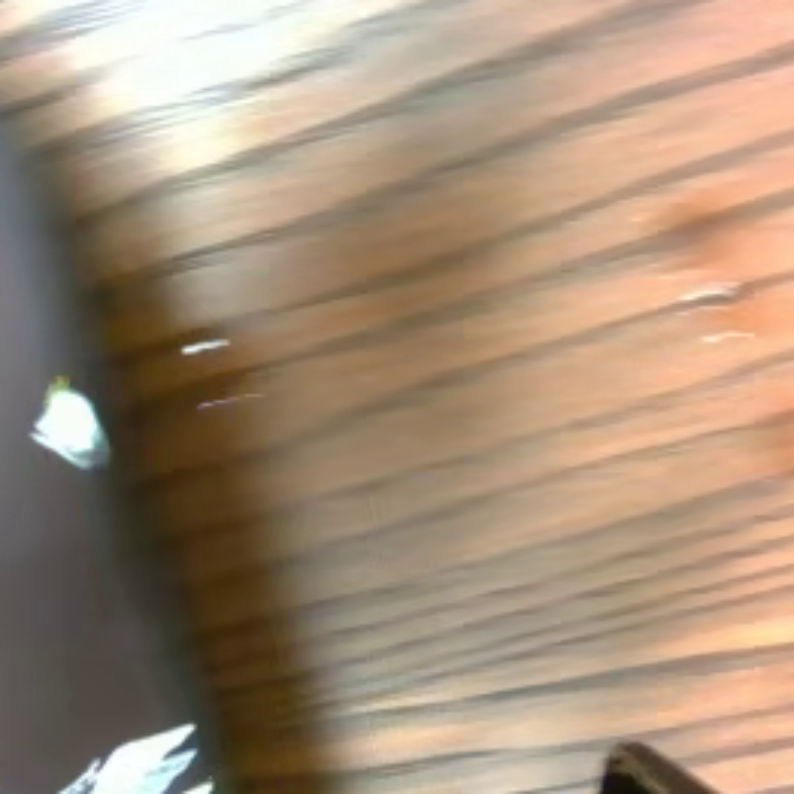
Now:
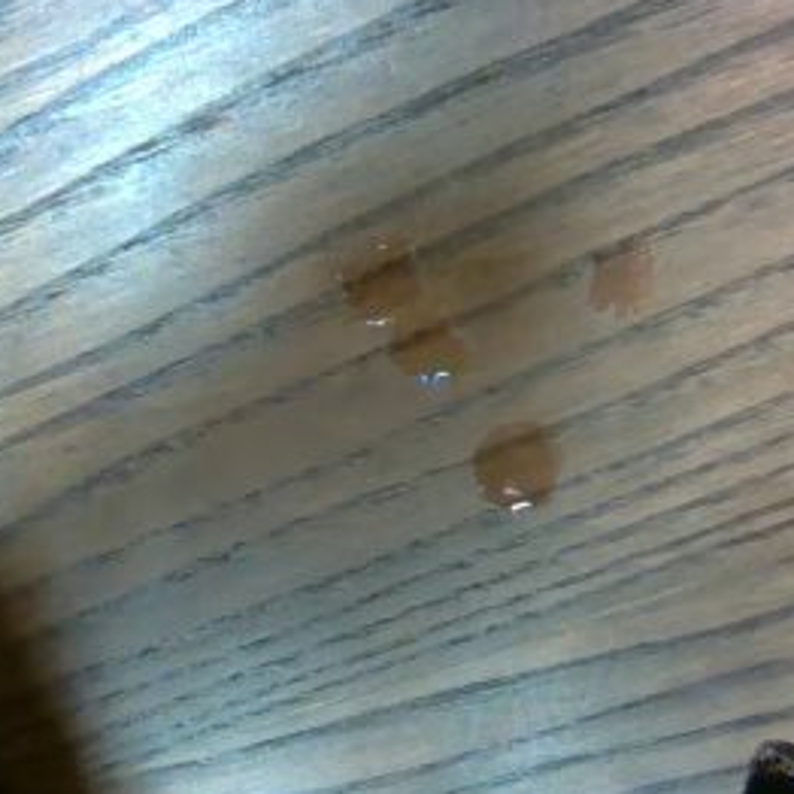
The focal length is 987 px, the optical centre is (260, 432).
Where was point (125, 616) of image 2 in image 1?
[373, 558]
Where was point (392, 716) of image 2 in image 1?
[625, 690]
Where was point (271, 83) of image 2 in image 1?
[630, 22]
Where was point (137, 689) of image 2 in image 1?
[370, 635]
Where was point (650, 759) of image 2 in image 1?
out of view
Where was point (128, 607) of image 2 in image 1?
[378, 549]
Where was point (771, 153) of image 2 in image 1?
out of view
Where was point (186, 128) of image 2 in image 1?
[534, 58]
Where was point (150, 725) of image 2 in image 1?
[375, 674]
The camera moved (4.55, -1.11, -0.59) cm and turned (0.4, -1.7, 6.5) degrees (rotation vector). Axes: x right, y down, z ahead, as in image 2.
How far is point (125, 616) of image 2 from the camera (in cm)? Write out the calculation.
Same point in image 1: (373, 558)
Lens distortion: small
Corrected for the turn = (373, 558) rotated by (-0.4, 1.7, -6.5) degrees = (417, 550)
Parallax in x = 417 - 125 = 292 px
Pixels from centre = 417 - 260 = 157 px
Depth = (focal length * move right - pixels from centre * move ahead) / parallax = (987 * 4.55 - 157 * (-0.59)) / 292 = (4490.85 - (-92.63)) / 292 = 4583.48 / 292 = 15.7 cm
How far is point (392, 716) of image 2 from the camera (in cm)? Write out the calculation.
Same point in image 1: (625, 690)
Lens distortion: small
Corrected for the turn = (625, 690) rotated by (-0.4, 1.7, -6.5) degrees = (687, 655)
Parallax in x = 687 - 392 = 295 px
Pixels from centre = 687 - 260 = 427 px
Depth = (focal length * move right - pixels from centre * move ahead) / parallax = (987 * 4.55 - 427 * (-0.59)) / 295 = (4490.85 - (-251.93)) / 295 = 4742.78 / 295 = 16.1 cm
